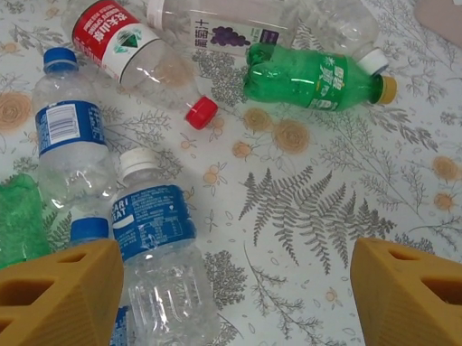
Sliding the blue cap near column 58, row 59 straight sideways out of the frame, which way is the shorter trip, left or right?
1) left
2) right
1
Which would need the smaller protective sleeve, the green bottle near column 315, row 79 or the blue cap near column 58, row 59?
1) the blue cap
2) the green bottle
1
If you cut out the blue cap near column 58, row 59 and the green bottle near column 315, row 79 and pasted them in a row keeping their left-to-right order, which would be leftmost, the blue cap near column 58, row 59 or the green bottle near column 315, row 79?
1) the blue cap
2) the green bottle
1
